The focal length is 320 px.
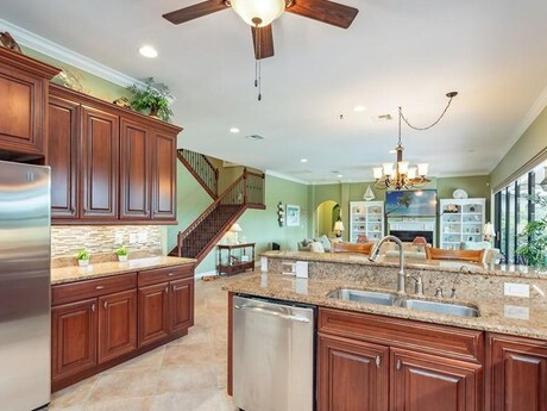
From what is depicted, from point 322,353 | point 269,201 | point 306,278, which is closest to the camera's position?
point 322,353

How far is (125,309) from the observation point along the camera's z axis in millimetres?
3072

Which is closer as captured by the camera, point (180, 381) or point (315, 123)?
point (180, 381)

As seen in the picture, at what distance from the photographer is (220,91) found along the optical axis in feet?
12.6

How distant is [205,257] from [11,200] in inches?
230

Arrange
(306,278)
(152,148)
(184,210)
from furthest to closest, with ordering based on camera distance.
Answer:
(184,210)
(152,148)
(306,278)

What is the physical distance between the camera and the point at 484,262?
2.45 meters

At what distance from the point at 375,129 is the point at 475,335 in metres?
4.27

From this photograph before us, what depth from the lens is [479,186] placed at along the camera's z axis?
33.0ft

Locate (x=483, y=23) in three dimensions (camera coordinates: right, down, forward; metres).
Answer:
(1.61, -1.39, 2.50)

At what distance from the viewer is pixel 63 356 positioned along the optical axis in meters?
2.59

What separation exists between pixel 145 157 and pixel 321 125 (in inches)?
112

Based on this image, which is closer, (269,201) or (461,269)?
(461,269)

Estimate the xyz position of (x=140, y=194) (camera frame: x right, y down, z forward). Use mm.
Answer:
(-1468, -113, 3529)

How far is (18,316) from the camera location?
85.3 inches

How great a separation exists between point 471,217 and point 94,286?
10.6 meters

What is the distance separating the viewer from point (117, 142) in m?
3.27

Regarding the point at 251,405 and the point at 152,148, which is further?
the point at 152,148

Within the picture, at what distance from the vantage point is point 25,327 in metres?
2.20

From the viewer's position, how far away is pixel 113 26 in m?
2.62

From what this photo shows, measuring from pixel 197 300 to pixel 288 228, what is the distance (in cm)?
636

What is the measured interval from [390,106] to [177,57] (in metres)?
2.75

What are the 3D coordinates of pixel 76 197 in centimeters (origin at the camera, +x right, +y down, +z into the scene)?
(-179, -7, 291)
